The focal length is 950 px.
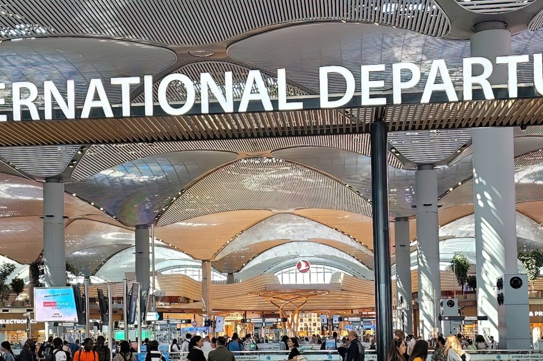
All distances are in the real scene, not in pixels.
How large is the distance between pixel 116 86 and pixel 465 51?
10.0m

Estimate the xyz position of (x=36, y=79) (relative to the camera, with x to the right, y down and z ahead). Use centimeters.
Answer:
(-662, -285, 2692)

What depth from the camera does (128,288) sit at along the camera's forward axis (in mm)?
21004

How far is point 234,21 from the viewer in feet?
72.8

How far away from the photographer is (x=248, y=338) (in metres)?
32.3

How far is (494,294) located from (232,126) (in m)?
8.32

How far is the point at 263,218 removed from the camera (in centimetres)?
5187

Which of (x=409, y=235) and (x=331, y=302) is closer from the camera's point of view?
(x=409, y=235)

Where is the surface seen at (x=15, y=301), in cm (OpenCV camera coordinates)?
(-1645, 777, 6134)

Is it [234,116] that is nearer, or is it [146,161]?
[234,116]

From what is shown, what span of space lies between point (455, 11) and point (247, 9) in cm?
466

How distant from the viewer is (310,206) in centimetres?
4621

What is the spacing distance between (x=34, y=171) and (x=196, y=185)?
825 centimetres

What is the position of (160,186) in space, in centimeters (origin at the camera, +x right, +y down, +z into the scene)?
(-480, 28, 4123)

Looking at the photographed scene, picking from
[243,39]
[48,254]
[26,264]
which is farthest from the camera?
[26,264]

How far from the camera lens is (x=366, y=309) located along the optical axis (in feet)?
241

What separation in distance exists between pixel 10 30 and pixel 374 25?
8.73 m

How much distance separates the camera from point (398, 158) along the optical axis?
3486 cm

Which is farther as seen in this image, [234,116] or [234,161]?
[234,161]

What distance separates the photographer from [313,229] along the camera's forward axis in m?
57.4

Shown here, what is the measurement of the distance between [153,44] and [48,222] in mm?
14548

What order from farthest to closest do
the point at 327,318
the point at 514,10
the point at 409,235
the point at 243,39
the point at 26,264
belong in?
the point at 26,264
the point at 327,318
the point at 409,235
the point at 243,39
the point at 514,10

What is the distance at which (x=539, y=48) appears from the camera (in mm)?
25800
